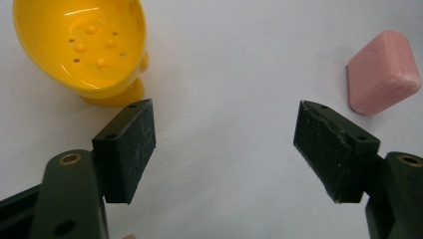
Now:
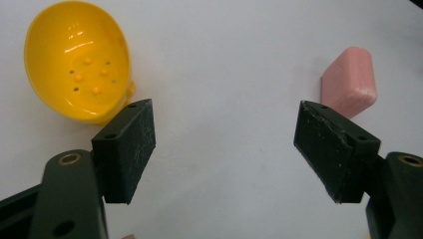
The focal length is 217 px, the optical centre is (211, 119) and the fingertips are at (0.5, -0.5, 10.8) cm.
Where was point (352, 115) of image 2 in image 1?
[390, 104]
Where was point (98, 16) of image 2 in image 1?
out of view
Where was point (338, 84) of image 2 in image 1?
[373, 70]
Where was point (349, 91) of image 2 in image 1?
[390, 76]
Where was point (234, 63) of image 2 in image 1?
[253, 47]
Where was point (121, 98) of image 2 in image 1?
[130, 73]
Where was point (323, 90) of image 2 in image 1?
[351, 79]
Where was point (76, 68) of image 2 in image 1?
[77, 36]
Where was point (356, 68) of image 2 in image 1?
[395, 52]
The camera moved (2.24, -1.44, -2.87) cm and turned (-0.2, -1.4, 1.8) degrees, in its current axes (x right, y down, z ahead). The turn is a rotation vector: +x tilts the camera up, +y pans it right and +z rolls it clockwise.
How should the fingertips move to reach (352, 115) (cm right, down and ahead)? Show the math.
Match in image 1: (390, 104)
Lens distortion: small
Corrected for the turn = (390, 104) rotated by (0.2, 1.4, -1.8) degrees = (399, 97)
Disparity in x = 399 - 352 = 47 px
Pixels from centre = 399 - 211 = 188 px
Depth = (focal length * move right - pixels from centre * move ahead) / disparity = (217 * 2.24 - 188 * (-2.87)) / 47 = (486.08 - (-539.56)) / 47 = 1025.64 / 47 = 21.8 cm
Right of the camera ≈ 14.3 cm
Down from the camera ≈ -0.5 cm
Offset = (right, down, depth) - fingertips = (14.3, -0.5, 21.8) - (0.5, -0.5, 10.8) = (13.8, 0.0, 11.0) cm
Between the fingers? no
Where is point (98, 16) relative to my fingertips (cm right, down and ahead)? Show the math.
Match in image 1: out of view, so can't triangulate
Depth ≈ 19.8 cm
Right of the camera = (x - centre x) * depth / focal length = (98 - 211) * 19.8 / 217 = -10.3 cm
Down from the camera = (y - centre y) * depth / focal length = (16 - 119) * 19.8 / 217 = -9.4 cm
Offset = (right, down, depth) - fingertips = (-10.3, -9.4, 19.8) - (0.5, -0.5, 10.8) = (-10.8, -8.9, 9.0) cm
Between the fingers? no
